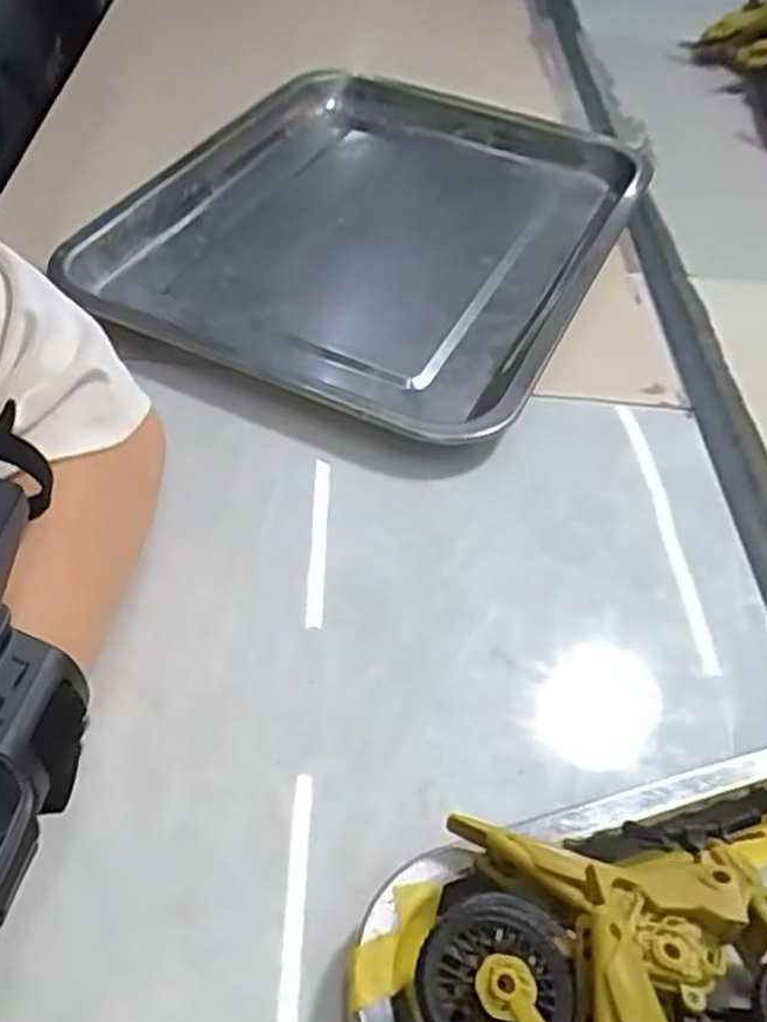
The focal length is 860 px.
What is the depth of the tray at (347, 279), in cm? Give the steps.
Endpoints: (67, 239), (523, 411)
True size ~ 29.8 cm
Size in pixels = sqrt((523 - 67)**2 + (411 - 239)**2) = 487 px
Distance from the camera = focal length * true size / size in pixels = 860 * 29.8 / 487 = 52.6 cm
